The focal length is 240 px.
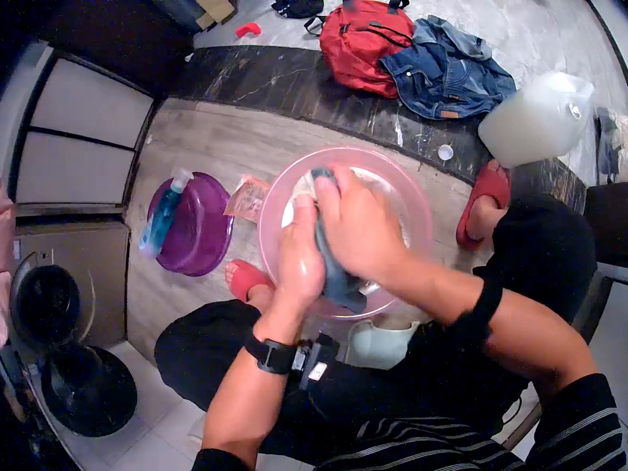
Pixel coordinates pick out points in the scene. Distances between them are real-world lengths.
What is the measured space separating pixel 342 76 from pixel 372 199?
0.467 m

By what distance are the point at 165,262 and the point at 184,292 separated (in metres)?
0.137

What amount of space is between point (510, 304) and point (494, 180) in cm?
50.9

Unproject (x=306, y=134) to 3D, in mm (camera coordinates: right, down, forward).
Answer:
(-25, -292, 653)

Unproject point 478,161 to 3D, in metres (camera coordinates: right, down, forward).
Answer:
(0.433, -0.207, 0.512)

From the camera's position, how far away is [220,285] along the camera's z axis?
735 millimetres

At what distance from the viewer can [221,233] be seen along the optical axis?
0.683 m

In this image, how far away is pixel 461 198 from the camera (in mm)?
551

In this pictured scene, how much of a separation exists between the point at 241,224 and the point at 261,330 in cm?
50.7

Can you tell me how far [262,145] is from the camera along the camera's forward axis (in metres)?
0.714

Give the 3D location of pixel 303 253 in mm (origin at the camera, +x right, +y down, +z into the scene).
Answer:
(-10, 16, 226)

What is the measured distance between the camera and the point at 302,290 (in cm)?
22.5

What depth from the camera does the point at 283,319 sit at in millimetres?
225

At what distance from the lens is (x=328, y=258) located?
238 millimetres

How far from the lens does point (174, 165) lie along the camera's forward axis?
30.93 inches

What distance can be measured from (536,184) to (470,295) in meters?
0.626

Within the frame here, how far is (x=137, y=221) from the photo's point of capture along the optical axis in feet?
2.608

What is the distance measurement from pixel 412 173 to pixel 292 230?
46.8 cm
